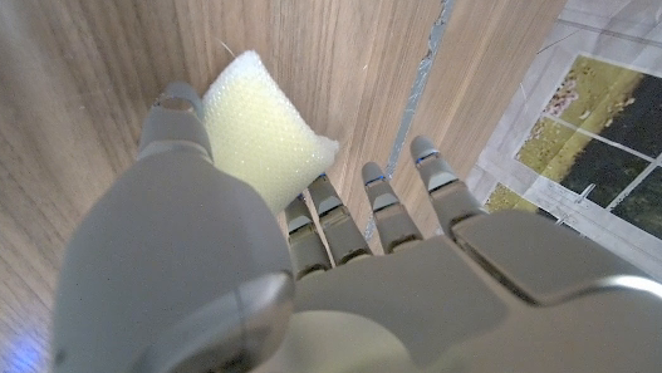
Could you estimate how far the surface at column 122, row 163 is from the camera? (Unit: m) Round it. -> 0.13 meters
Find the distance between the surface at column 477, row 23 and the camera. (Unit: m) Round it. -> 0.28 meters
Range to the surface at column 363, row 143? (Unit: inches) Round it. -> 10 inches
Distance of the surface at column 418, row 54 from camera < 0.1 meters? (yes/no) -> No
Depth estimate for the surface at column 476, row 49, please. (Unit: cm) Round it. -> 31 centimeters
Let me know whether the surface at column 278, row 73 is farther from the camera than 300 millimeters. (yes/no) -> No
